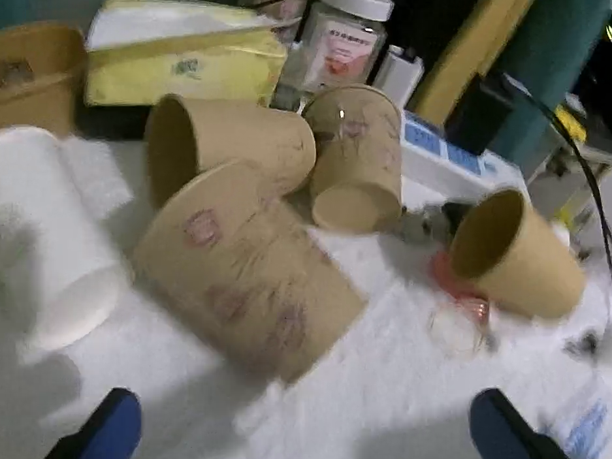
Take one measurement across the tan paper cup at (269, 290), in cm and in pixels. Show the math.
True size: about 8.8 cm
Opposite edges: (173, 196), (328, 348)
Size in pixels = sqrt((328 - 173)^2 + (348 - 196)^2) = 217 px
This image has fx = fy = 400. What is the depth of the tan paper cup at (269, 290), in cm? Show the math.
Distance from the camera = focal length * true size / size in pixels = 400 * 8.8 / 217 = 16.2 cm
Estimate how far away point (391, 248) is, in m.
0.27
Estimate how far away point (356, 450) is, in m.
0.18
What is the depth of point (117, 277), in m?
0.16
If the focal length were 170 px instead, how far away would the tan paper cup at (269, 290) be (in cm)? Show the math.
Distance from the camera = focal length * true size / size in pixels = 170 * 8.8 / 217 = 6.9 cm
